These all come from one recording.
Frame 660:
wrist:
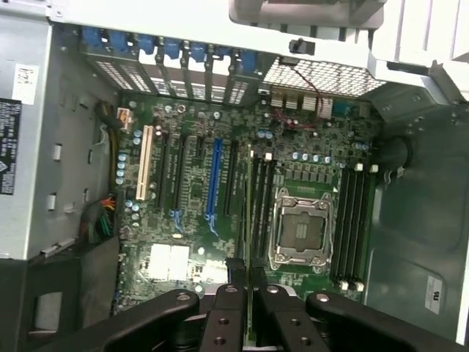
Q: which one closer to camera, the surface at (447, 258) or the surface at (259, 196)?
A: the surface at (447, 258)
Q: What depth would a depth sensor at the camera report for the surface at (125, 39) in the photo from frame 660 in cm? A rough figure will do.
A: ~22 centimetres
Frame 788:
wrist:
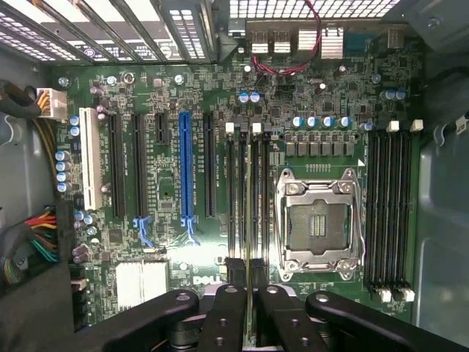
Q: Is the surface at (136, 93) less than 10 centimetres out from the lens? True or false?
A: false
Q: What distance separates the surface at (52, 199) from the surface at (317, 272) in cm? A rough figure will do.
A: ~25 centimetres
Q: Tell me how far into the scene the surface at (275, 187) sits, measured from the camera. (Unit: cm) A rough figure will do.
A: ~26 centimetres
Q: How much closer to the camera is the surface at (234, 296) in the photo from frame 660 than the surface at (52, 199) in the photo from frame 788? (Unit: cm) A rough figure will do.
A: 15 centimetres
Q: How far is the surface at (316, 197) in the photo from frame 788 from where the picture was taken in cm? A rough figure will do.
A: ~25 centimetres
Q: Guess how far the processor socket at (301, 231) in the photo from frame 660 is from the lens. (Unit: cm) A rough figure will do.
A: ~36 centimetres
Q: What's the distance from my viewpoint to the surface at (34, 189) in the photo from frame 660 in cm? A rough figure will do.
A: ~20 centimetres
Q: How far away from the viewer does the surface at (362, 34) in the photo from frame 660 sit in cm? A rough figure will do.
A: ~39 centimetres
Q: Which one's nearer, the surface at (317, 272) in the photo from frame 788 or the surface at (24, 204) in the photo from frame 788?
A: the surface at (24, 204) in the photo from frame 788
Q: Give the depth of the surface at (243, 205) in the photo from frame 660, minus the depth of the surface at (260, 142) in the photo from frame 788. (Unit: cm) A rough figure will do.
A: 10 centimetres
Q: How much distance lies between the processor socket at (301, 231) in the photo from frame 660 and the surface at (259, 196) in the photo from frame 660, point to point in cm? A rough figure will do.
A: ~7 centimetres
